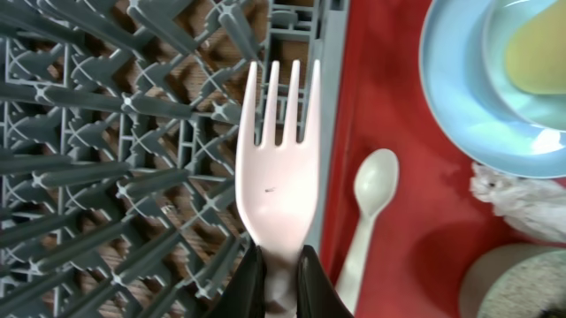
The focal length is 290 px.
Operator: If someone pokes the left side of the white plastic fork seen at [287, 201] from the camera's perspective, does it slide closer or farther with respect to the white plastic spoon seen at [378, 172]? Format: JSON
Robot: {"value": "closer"}
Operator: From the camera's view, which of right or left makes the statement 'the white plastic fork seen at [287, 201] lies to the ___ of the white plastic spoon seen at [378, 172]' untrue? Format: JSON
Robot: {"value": "right"}
